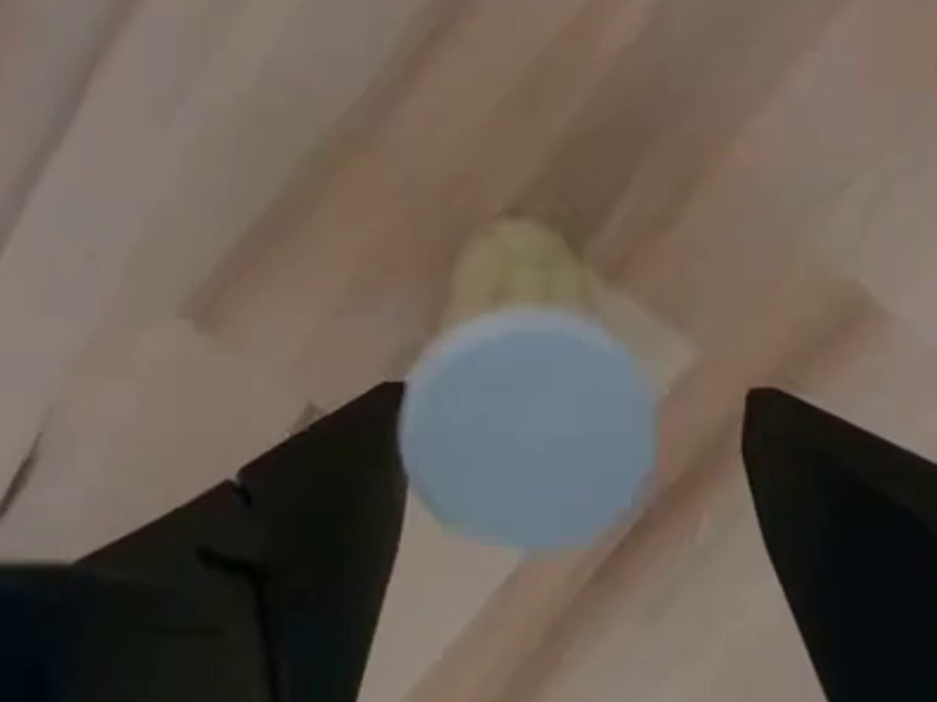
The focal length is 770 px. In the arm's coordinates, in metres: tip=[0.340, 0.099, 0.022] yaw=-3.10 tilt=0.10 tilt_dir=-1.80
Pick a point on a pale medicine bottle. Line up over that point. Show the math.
Pale medicine bottle: pixel (530, 428)
Where the gripper would land: (594, 431)
Offset right in the picture ~ -0.010 m
Offset up in the picture ~ 0.013 m
Picture right, in the arm's axes = (cos(yaw), sin(yaw)) = (cos(-3.10), sin(-3.10)) = (-0.999, -0.042)
Picture up, in the arm's axes = (-sin(yaw), cos(yaw)) = (0.042, -0.999)
Move = offset right * picture right + offset up * picture up = -0.010 * (-0.999, -0.042) + 0.013 * (0.042, -0.999) = (0.011, -0.013) m
Target = tip + move = (0.340, 0.099) + (0.011, -0.013) = (0.351, 0.086) m
Length of the move = sqrt(0.011**2 + (-0.013)**2) = 0.017 m
Already lined up (within 0.02 m)? 0.017 < 0.02, so yes
